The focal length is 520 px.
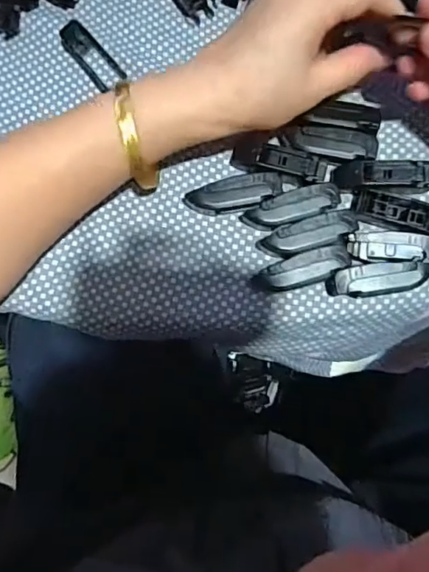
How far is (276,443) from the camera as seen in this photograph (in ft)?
1.509

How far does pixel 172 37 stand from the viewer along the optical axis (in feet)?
1.050

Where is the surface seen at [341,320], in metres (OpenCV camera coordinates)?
(0.073, 0.018, 0.302)

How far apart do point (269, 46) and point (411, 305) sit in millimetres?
164

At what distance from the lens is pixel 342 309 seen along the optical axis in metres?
0.298

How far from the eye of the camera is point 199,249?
304 mm

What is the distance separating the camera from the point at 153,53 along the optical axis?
0.319 m

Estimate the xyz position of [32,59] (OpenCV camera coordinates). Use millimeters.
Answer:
(-118, -148, 325)

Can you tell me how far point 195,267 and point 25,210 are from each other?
0.098 meters

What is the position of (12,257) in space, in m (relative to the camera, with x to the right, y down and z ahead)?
(-0.109, -0.017, 0.281)

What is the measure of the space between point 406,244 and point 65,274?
0.640ft

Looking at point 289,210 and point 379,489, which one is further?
point 379,489

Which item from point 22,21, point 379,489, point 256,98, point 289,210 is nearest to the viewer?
point 256,98

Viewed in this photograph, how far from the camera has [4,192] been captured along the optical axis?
27.2cm

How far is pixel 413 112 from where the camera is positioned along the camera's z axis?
30.8 centimetres

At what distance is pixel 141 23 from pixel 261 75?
124mm

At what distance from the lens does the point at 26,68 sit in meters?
0.324

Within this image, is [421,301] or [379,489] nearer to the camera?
[421,301]

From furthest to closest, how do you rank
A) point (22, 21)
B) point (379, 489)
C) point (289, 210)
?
point (379, 489) → point (22, 21) → point (289, 210)

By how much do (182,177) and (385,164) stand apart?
0.119m

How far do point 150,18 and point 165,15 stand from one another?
1.0 centimetres

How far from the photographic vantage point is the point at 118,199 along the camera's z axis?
310 millimetres

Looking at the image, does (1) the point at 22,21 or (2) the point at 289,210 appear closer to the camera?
(2) the point at 289,210
